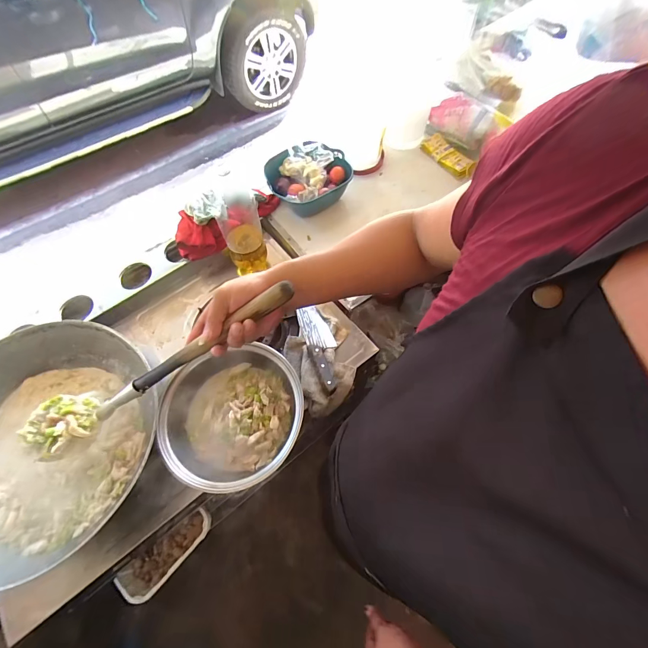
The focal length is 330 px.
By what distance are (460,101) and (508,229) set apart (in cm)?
93.4

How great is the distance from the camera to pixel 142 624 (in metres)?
1.200

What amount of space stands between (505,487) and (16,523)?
78.5cm

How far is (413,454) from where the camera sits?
0.953 feet

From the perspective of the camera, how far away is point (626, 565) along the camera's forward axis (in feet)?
0.521

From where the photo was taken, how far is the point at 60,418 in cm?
57.7

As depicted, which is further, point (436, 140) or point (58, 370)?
point (436, 140)

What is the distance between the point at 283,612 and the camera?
1290 mm

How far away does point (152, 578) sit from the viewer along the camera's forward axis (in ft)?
2.722

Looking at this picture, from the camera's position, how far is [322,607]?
1.288 m

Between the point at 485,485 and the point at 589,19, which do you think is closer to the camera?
the point at 485,485

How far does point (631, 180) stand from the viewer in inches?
6.93

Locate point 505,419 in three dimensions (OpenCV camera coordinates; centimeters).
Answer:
(11.7, 6.1, 21.4)

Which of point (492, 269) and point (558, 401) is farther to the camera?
point (492, 269)

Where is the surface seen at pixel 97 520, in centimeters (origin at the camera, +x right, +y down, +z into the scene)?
(-39.0, 33.7, 57.1)

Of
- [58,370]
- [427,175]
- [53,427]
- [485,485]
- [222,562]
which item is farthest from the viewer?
[222,562]

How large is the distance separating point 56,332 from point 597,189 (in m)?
0.824

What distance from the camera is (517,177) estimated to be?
23.5cm

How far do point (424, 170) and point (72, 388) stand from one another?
1.058 m

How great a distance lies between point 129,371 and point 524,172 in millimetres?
754

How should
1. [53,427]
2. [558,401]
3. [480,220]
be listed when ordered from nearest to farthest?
[558,401]
[480,220]
[53,427]

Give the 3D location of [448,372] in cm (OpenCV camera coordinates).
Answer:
(9.6, 3.7, 25.5)

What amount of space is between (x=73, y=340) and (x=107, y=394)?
0.423ft
